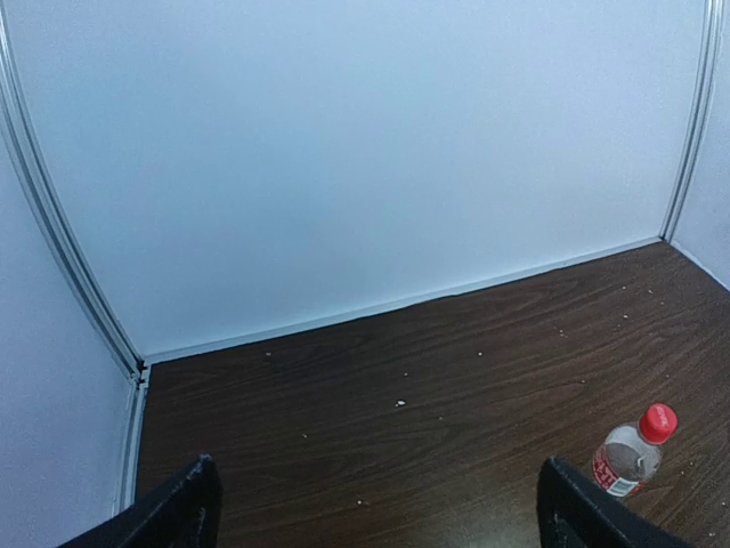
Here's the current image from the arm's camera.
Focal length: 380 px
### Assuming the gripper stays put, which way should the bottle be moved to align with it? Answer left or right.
left

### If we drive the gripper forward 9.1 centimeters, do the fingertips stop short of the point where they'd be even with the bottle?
Yep

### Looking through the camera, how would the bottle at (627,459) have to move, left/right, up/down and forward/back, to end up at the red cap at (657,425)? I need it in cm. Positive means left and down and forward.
(-0.7, -3.9, -2.4)

